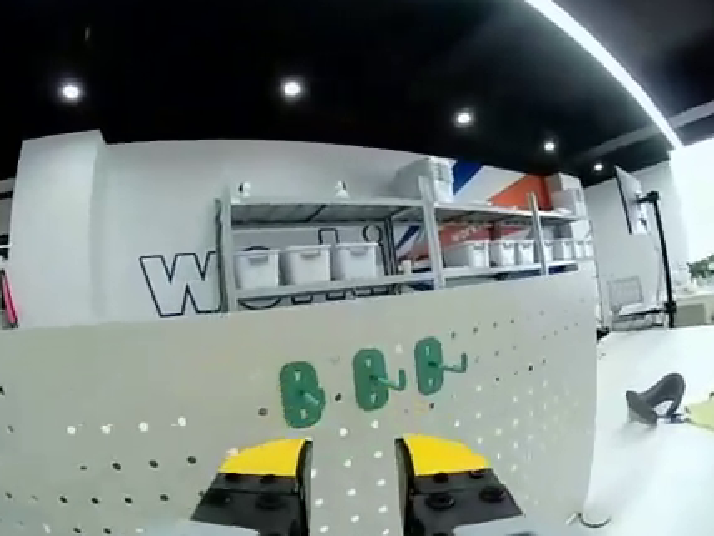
distance between pixel x=556, y=20 and pixel x=591, y=115 (cm) ... 239
distance between pixel x=207, y=167 and pixel x=448, y=47 (cm) ... 213
distance between pixel x=463, y=370 and pixel x=94, y=45 (cm) ... 268
measured depth of pixel x=556, y=20 (cm) ... 147
pixel x=207, y=167 depth (cm) ... 255
